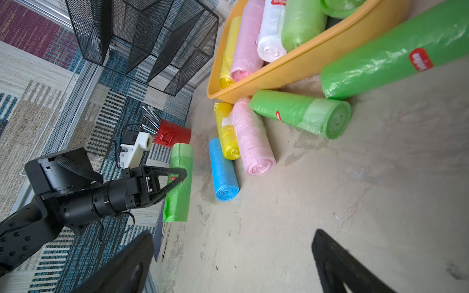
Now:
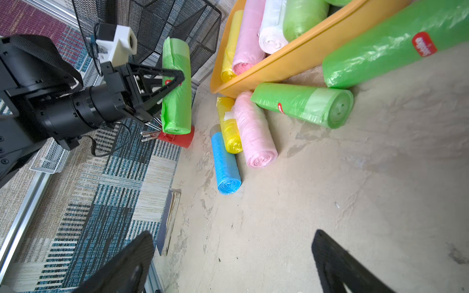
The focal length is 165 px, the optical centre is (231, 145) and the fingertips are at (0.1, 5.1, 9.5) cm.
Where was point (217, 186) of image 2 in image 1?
[215, 193]
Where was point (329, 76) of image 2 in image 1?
[327, 87]
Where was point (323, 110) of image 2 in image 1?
[322, 121]
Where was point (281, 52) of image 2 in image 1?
[279, 61]
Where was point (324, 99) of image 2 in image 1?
[322, 110]
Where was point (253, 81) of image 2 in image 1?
[251, 88]
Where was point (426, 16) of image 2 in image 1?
[423, 33]
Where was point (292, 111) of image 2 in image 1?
[290, 120]
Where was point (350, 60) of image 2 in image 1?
[348, 72]
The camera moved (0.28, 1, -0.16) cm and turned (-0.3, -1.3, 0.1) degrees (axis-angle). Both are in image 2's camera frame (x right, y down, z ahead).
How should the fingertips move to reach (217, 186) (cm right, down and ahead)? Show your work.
In image 1: (215, 193)
Lens distortion: small
Without the rotation = (215, 193) rotated by (0.3, 1.3, -0.1) degrees = (219, 192)
Parallax in y = 192 - 186 = 6 px, too small to triangulate
Depth by eye ~ 31.4 cm
Right of the camera ~ -2.6 cm
Down from the camera ~ 7.4 cm
Offset = (right, down, depth) - fingertips = (-2.6, 7.4, 31.4) - (0.1, 5.1, 9.5) = (-2.7, 2.3, 21.9) cm
Between the fingers? no
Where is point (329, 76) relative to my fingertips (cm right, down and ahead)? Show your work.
In image 1: (327, 87)
Lens distortion: small
Without the rotation = (327, 87) rotated by (0.3, 1.3, -0.1) degrees = (332, 85)
Parallax in y = 85 - 76 = 9 px, too small to triangulate
Depth by eye ~ 18.7 cm
Right of the camera ~ 11.1 cm
Down from the camera ~ -7.3 cm
Offset = (right, down, depth) - fingertips = (11.1, -7.3, 18.7) - (0.1, 5.1, 9.5) = (11.0, -12.4, 9.2) cm
Between the fingers? no
